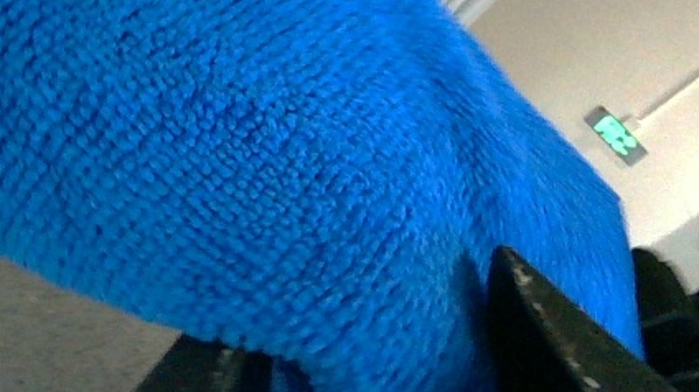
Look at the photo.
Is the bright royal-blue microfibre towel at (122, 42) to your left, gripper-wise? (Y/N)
Y.

